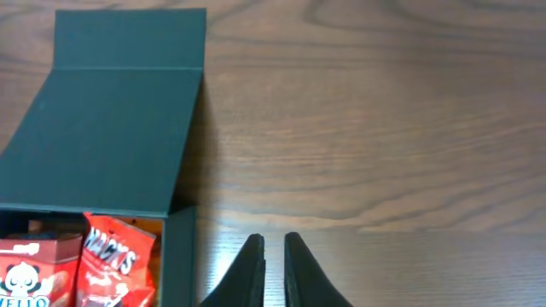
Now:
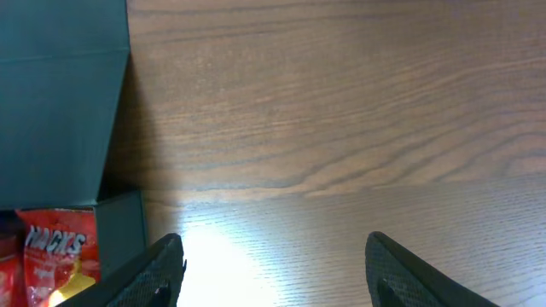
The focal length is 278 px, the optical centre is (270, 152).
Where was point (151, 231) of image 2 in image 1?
[199, 247]
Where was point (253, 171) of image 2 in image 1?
[309, 200]
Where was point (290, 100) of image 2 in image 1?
[352, 134]
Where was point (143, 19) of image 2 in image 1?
[219, 43]
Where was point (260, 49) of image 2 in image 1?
[328, 83]
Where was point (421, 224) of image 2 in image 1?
[474, 273]
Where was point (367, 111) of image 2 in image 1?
[427, 153]
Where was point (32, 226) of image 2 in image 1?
[93, 228]
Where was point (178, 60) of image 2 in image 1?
[248, 85]
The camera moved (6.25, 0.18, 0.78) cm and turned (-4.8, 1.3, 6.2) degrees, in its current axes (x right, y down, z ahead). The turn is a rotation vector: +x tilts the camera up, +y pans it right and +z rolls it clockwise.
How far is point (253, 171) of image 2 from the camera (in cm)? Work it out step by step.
Same point in image 1: (309, 200)
Lens distortion: small
Without the rotation = (309, 200) rotated by (4.8, -1.3, -6.2) degrees = (306, 172)
Disparity in x = 306 - 253 = 53 px
Pixels from centre = 306 - 270 = 36 px
Depth = (focal length * move right - pixels from centre * move ahead) / disparity = (278 * 6.25 - 36 * 0.78) / 53 = (1737.5 - 28.08) / 53 = 1709.42 / 53 = 32.3 cm
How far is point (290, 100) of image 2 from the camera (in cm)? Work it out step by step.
Same point in image 1: (352, 134)
Lens distortion: small
Without the rotation = (352, 134) rotated by (4.8, -1.3, -6.2) degrees = (342, 102)
Disparity in x = 342 - 290 = 52 px
Pixels from centre = 342 - 270 = 72 px
Depth = (focal length * move right - pixels from centre * move ahead) / disparity = (278 * 6.25 - 72 * 0.78) / 52 = (1737.5 - 56.16) / 52 = 1681.34 / 52 = 32.3 cm
